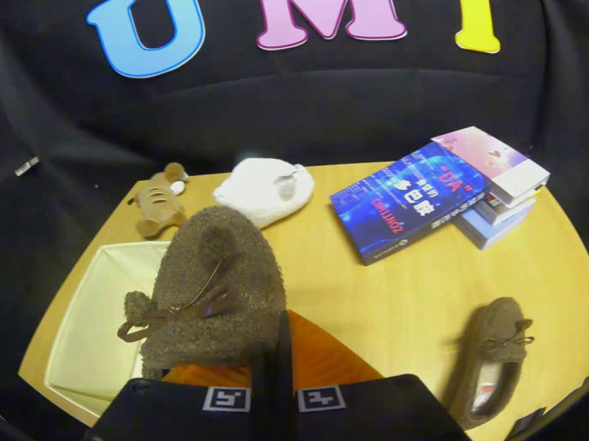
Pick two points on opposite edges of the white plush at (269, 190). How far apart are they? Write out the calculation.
Actual size: about 15.4 cm
Opposite edges: (233, 169), (300, 208)
Apparent size = sqrt((300 - 233)^2 + (208 - 169)^2) = 78 px
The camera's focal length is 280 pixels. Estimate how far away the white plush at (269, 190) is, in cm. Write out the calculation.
Distance = focal length * actual size / apparent size = 280 * 15.4 / 78 = 55.3 cm
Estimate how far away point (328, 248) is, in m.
0.490
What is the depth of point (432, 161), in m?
0.481
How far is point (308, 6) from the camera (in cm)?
49.3
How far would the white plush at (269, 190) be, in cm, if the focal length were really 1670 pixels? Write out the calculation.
Distance = focal length * actual size / apparent size = 1670 * 15.4 / 78 = 329.7 cm
